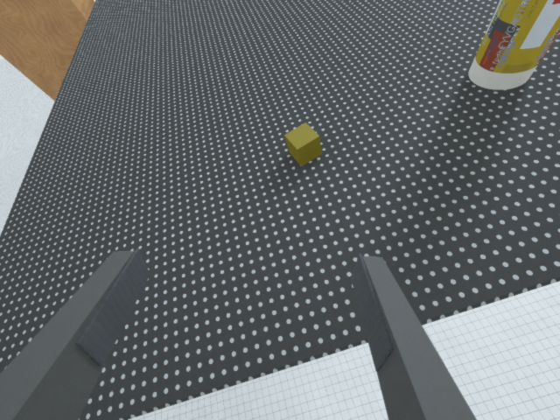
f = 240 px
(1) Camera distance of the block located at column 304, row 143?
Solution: 21 cm
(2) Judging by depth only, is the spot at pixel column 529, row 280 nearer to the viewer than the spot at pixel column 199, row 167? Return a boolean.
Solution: true
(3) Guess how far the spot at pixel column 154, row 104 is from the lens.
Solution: 34 cm
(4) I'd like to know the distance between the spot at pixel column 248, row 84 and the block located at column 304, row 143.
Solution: 16 cm
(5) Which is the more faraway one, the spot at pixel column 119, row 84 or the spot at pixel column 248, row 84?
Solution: the spot at pixel column 119, row 84
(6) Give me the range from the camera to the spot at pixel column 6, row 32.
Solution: 95 cm
